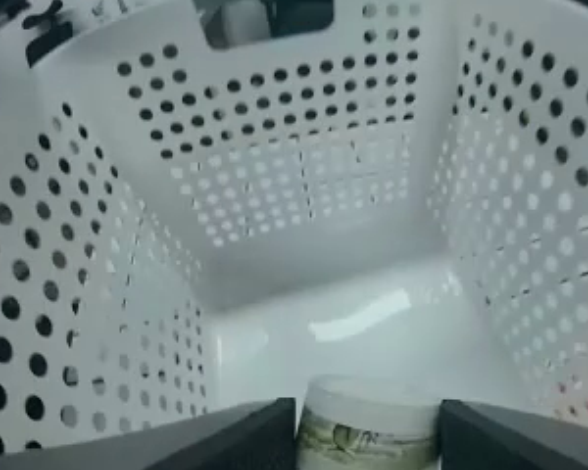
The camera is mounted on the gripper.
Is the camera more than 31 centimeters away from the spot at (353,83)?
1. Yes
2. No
2.
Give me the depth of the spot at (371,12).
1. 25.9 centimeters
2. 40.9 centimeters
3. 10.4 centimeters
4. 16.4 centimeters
4.
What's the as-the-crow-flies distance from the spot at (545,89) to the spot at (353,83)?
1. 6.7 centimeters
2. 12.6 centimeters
2.
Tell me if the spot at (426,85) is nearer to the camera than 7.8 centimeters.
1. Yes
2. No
2.
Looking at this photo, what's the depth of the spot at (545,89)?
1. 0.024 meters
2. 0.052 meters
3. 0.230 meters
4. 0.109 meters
4.
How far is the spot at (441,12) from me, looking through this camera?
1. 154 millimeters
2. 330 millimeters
1.
